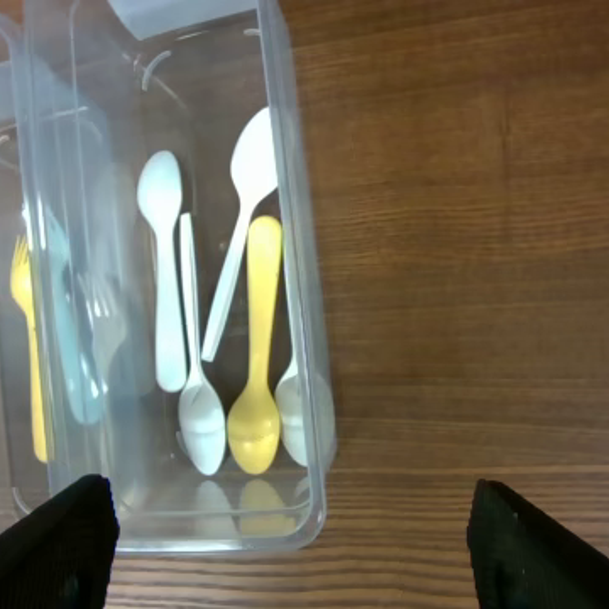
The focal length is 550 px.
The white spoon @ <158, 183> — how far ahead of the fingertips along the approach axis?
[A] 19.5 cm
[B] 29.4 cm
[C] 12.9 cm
[B] 29.4 cm
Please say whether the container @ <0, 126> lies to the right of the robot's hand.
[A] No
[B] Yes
[A] No
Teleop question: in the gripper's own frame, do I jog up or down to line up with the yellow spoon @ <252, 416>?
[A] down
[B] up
[A] down
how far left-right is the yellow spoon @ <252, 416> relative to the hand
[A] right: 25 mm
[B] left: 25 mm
[B] left: 25 mm
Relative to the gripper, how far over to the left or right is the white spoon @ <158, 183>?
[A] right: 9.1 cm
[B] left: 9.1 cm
[B] left: 9.1 cm
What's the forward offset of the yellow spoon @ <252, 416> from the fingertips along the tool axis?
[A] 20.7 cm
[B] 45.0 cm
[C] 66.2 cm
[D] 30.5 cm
[A] 20.7 cm
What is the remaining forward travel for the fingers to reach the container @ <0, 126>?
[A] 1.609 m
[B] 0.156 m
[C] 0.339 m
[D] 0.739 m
[C] 0.339 m
